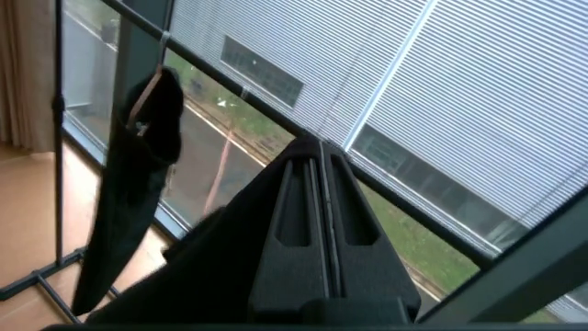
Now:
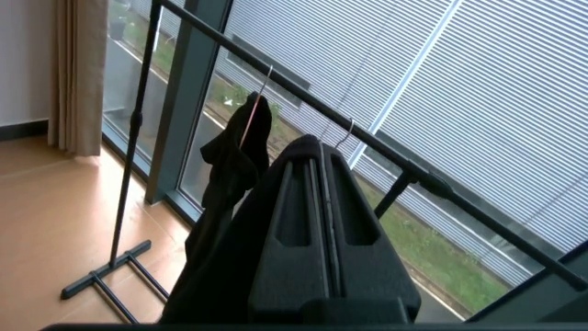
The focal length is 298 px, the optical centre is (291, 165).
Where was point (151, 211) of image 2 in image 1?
hidden
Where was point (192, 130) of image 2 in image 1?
hidden
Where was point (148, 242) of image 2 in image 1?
hidden
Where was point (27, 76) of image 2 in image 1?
out of view
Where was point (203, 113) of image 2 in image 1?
hidden
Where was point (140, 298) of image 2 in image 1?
hidden
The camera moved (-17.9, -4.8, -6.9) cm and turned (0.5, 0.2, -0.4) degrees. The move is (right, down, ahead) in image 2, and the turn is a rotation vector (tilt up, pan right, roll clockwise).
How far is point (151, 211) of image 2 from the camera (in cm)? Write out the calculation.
In image 1: hidden, so can't triangulate
Depth ~ 166.5 cm
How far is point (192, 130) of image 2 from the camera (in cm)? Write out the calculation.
In image 1: hidden, so can't triangulate
Depth ~ 155.0 cm
